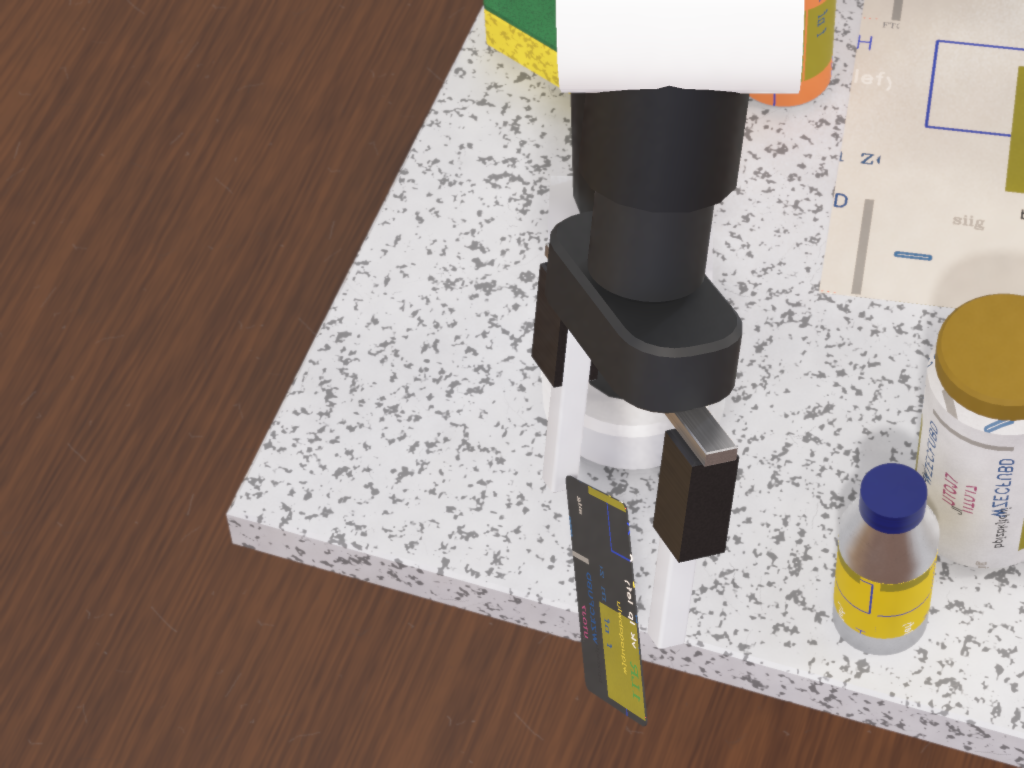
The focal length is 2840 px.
sensor-to-bottle at pixel (x=886, y=562) distance:
1.28m
line length the spot at (x=963, y=338) to the card at pixel (x=606, y=598):
0.30m
range to the card at pixel (x=606, y=598):
1.06m
the spot at (x=974, y=493) camera range:
1.31m
the spot at (x=963, y=338) camera range:
1.28m
the spot at (x=953, y=541) depth:
1.35m
closest between the spot at (x=222, y=634) and the spot at (x=931, y=336):
The spot at (x=931, y=336)
closest between the spot at (x=131, y=70) and the spot at (x=392, y=717):
The spot at (x=392, y=717)
